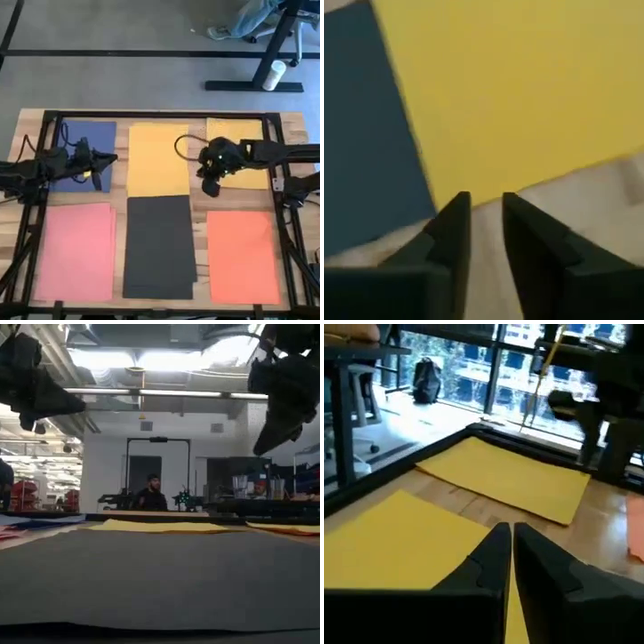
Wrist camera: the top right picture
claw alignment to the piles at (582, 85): Right: 0.088 meters, then up: 0.027 meters
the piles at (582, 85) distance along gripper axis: 0.157 meters
